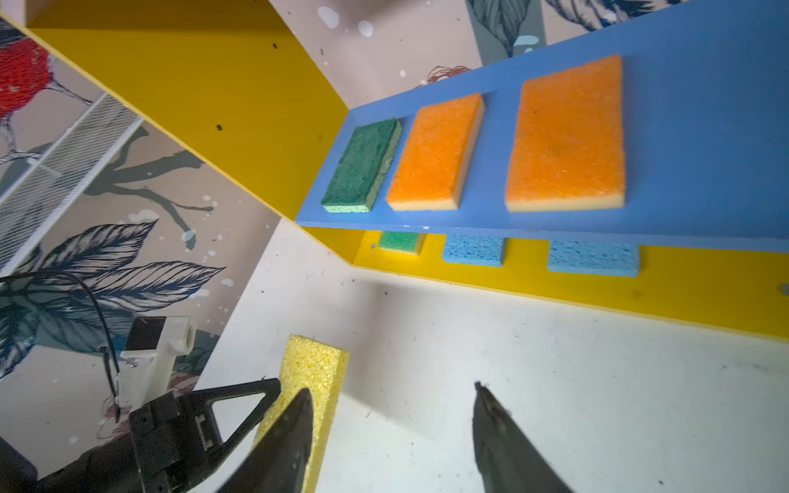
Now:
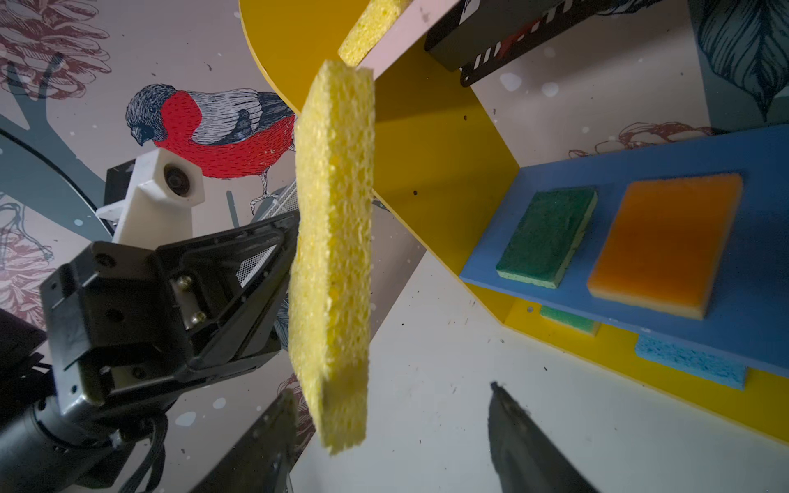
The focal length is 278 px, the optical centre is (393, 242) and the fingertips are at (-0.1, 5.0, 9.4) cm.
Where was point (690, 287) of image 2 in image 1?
[446, 184]
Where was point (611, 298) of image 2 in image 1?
[404, 208]
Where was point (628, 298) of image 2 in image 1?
[413, 204]
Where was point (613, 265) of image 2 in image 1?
[402, 179]
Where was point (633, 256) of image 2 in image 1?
[416, 168]
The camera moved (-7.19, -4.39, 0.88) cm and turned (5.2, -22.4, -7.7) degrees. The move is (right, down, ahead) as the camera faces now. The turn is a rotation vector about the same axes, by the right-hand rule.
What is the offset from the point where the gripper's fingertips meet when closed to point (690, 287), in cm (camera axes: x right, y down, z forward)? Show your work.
In image 1: (446, 184)
Lens distortion: small
With the camera's turn undone = (446, 184) rotated by (-5.2, 22.4, 7.7) degrees = (580, 219)
Shift in x = 580 - 690 = -110 px
Pixels from centre = 580 - 393 = 187 px
Depth = (focal length · move right - pixels from centre · move ahead) / shift = (278 · (-7.19) - 187 · 0.88) / (-110) = (-1998.82 - 164.56) / (-110) = -2163.38 / (-110) = 19.7 cm
Right of the camera ≈ 21.1 cm
Down from the camera ≈ 3.0 cm
Offset = (right, down, depth) - fingertips = (21.1, 3.0, 19.7) - (-0.1, 5.0, 9.4) = (21.2, -2.0, 10.3) cm
Would closing now pinch that exact spot? no
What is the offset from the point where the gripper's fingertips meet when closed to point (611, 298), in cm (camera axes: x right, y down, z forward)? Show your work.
In image 1: (404, 208)
Lens distortion: small
With the camera's turn undone = (404, 208) rotated by (-5.2, 22.4, 7.7) degrees = (523, 241)
Shift in x = 523 - 611 = -88 px
Pixels from centre = 523 - 393 = 130 px
Depth = (focal length · move right - pixels from centre · move ahead) / shift = (278 · (-7.19) - 130 · 0.88) / (-88) = (-1998.82 - 114.4) / (-88) = -2113.22 / (-88) = 24.0 cm
Right of the camera ≈ 18.9 cm
Down from the camera ≈ 4.6 cm
Offset = (right, down, depth) - fingertips = (18.9, 4.6, 24.0) - (-0.1, 5.0, 9.4) = (19.0, -0.4, 14.6) cm
Would closing now pinch that exact spot? no
